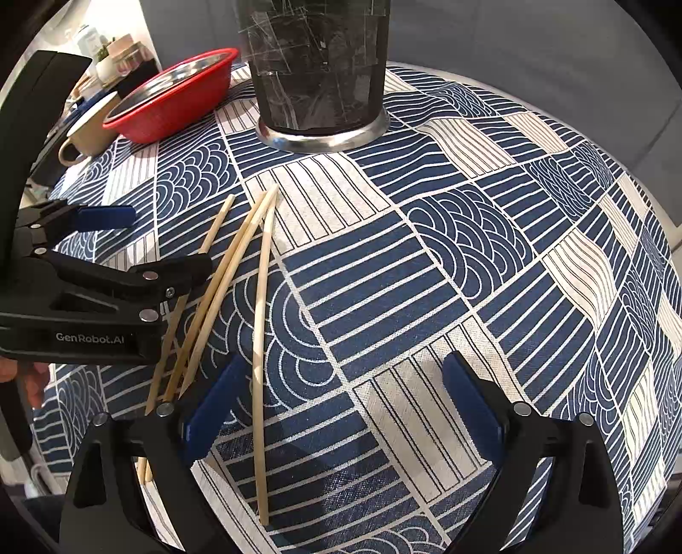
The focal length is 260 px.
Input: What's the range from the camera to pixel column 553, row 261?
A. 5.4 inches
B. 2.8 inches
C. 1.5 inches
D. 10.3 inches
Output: A
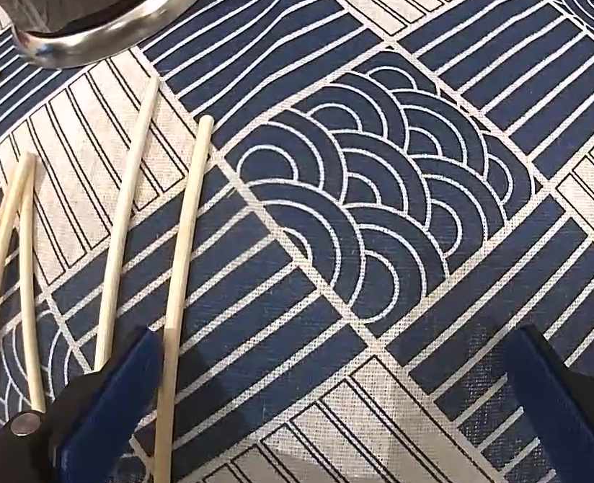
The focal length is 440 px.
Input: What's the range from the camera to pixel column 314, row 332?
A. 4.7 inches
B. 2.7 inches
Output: A
